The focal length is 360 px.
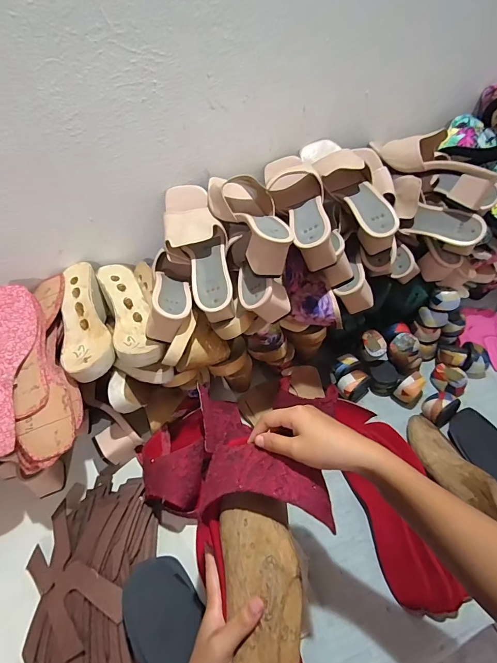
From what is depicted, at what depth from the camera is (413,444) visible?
60.8 centimetres

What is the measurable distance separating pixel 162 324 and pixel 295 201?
300mm

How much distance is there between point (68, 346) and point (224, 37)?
1.676 ft

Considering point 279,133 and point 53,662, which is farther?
point 279,133

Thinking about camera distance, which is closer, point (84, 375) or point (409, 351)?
point (84, 375)

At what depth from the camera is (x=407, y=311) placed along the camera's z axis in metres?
0.72

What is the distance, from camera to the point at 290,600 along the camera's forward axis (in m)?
0.31

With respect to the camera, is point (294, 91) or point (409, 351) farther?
point (409, 351)

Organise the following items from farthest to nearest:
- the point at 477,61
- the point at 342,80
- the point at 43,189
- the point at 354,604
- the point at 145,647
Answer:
the point at 477,61 → the point at 342,80 → the point at 43,189 → the point at 354,604 → the point at 145,647

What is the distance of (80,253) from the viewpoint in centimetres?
63.2

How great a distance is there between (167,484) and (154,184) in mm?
477

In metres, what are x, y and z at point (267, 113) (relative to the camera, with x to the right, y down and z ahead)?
(0.031, -0.361, 0.590)

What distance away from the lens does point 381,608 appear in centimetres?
47.7

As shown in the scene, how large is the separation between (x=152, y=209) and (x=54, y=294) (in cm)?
22.1

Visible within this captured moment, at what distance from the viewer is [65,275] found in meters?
0.61

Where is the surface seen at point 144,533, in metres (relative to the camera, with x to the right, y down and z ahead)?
(-0.152, 0.297, 0.524)

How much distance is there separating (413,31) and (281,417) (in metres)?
0.66

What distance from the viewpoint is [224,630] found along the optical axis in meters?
0.32

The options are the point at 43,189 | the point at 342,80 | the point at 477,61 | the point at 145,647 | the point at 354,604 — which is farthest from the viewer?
the point at 477,61

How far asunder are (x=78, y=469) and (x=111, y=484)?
8.5 cm

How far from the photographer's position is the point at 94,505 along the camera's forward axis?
53.0cm

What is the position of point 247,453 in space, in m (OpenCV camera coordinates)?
(-0.001, 0.134, 0.394)

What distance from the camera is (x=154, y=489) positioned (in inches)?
20.49
